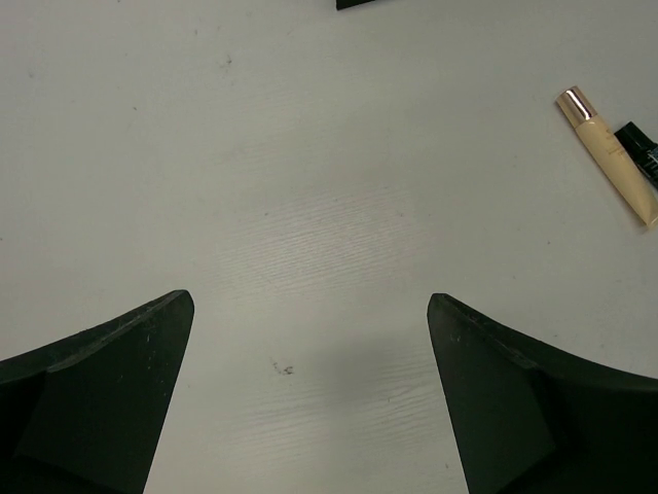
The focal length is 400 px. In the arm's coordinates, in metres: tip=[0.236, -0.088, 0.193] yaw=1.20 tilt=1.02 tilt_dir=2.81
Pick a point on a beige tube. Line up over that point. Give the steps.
Beige tube: at (607, 149)
Going straight down, the gripper lands at: (333, 305)
Error right in the picture ≈ 0.213 m
Error up in the picture ≈ 0.118 m
Picture right, in the arm's axes = (cos(yaw), sin(yaw)) = (cos(1.20), sin(1.20)) = (0.362, 0.932)
Picture up, in the arm's axes = (-sin(yaw), cos(yaw)) = (-0.932, 0.362)
Move = error right · picture right + error up · picture up = 0.213 · (0.362, 0.932) + 0.118 · (-0.932, 0.362) = (-0.033, 0.241) m
New position = tip + move = (0.236, -0.088) + (-0.033, 0.241) = (0.203, 0.153) m
Distance to move = √((-0.033)² + 0.241²) = 0.243 m
Lined up already (within 0.02 m)? 0.243 ≥ 0.02, so no
